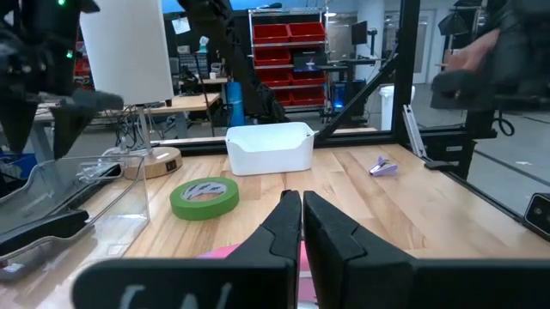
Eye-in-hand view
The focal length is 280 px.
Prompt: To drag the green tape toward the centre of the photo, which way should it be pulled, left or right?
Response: right

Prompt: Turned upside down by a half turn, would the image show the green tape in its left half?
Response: no

